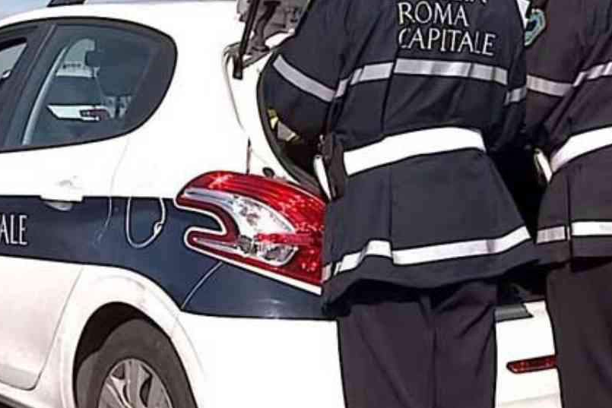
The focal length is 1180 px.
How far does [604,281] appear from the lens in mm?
3397

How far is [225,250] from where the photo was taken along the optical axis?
3.16m

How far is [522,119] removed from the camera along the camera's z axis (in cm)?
331

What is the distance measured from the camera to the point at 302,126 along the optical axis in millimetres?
3026

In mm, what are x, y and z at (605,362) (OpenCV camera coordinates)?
(836, 443, 3366)

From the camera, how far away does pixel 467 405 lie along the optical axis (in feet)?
10.1

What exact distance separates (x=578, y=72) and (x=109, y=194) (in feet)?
4.59

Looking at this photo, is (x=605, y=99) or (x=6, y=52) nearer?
(x=605, y=99)

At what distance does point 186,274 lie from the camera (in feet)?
10.6

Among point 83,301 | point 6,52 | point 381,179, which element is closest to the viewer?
point 381,179

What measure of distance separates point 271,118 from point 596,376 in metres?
1.17

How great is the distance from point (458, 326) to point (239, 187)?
0.69m

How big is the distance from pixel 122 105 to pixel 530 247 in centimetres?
137

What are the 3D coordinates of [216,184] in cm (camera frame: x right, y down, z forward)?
(-25, -5, 325)

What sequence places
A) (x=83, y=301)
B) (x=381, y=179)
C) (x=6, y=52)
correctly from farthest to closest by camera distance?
(x=6, y=52) > (x=83, y=301) > (x=381, y=179)

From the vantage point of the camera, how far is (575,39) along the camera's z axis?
3.32 metres

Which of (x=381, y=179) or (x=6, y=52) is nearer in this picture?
(x=381, y=179)

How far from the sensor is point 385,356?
297cm

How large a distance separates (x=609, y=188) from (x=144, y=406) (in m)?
1.44

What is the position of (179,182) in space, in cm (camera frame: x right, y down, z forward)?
(-36, -6, 332)

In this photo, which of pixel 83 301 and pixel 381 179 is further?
pixel 83 301

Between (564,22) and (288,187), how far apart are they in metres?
0.90

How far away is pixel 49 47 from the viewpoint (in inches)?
162
